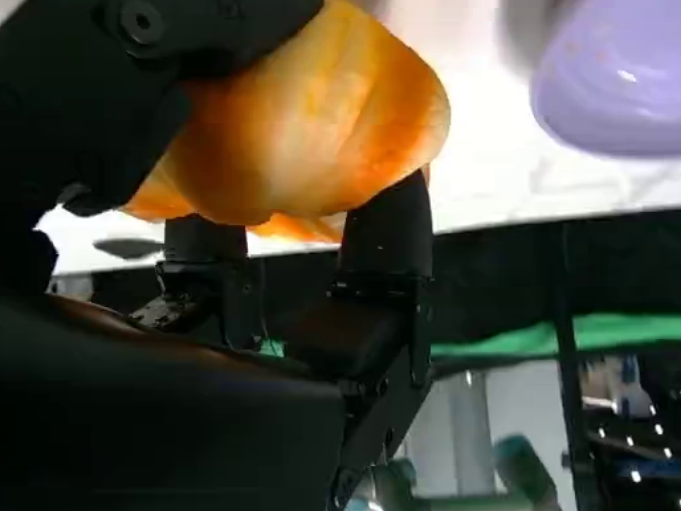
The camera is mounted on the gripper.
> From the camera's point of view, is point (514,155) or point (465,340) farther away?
point (465,340)
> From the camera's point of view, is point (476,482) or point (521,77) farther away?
point (476,482)
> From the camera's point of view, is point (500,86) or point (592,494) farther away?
point (592,494)
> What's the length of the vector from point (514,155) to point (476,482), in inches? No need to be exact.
approximately 50 inches
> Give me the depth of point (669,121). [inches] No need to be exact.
approximately 9 inches
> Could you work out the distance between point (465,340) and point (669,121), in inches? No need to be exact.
approximately 21 inches
